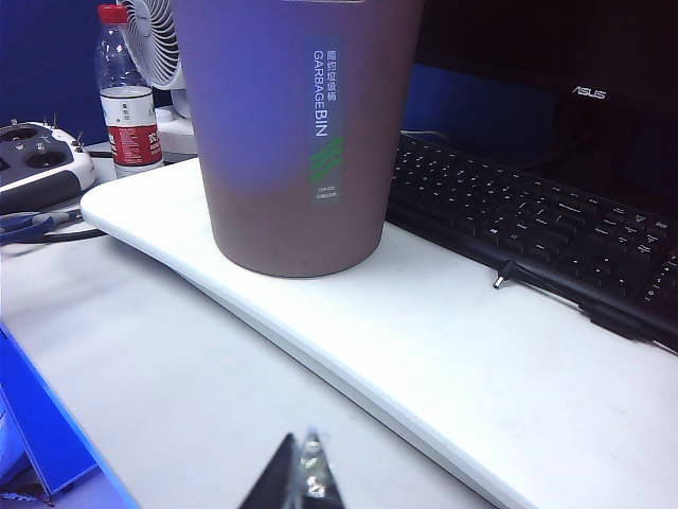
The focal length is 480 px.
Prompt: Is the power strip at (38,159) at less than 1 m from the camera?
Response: Yes.

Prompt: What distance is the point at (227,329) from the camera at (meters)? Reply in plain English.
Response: Measured from the camera, the point at (227,329) is 0.420 m away.

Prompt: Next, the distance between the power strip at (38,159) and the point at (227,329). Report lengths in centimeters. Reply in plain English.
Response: Going straight from the power strip at (38,159) to the point at (227,329) covers 39.5 cm.

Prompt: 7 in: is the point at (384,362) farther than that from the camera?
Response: Yes.

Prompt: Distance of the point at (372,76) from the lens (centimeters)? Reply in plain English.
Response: In this image, the depth of the point at (372,76) is roughly 32.9 cm.

